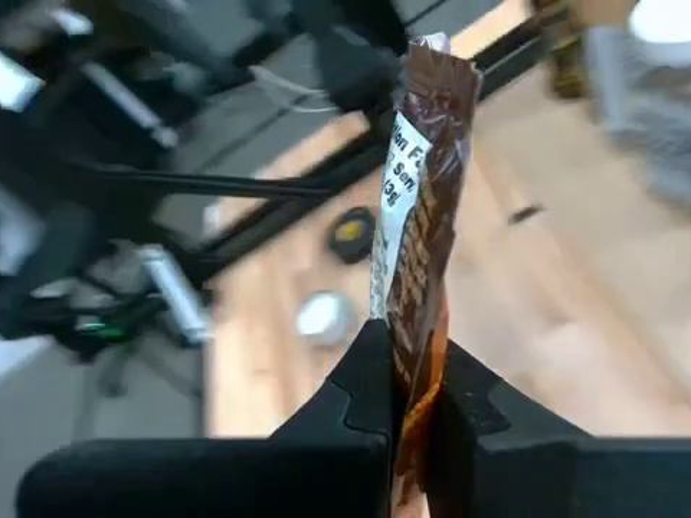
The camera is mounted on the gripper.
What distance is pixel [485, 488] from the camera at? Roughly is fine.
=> ~5 cm
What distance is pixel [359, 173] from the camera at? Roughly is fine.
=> ~65 cm
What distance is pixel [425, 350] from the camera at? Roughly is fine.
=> ~7 cm
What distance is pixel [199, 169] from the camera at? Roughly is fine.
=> ~289 cm
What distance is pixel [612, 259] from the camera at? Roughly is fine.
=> ~25 cm
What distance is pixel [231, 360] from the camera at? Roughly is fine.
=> ~60 cm
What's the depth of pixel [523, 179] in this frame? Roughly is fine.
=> ~31 cm
